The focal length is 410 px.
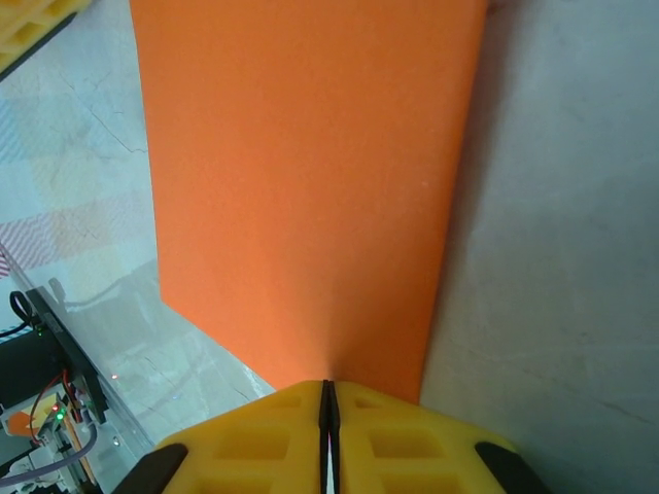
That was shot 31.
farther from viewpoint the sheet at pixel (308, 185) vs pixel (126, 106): pixel (126, 106)
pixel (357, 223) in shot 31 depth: 70 millimeters
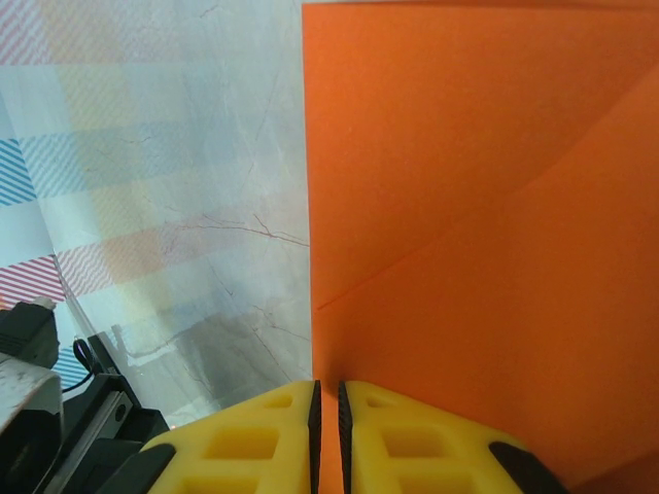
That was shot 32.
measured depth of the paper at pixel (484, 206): 55 millimeters
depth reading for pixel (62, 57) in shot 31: 145 millimeters
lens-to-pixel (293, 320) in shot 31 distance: 94 millimeters
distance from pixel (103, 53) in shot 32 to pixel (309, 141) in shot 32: 127 millimeters
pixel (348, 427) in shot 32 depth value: 74 millimeters
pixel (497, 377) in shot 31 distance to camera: 61 millimeters
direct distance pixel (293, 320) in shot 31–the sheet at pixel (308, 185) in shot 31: 35 millimeters
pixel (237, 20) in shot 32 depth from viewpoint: 85 millimeters
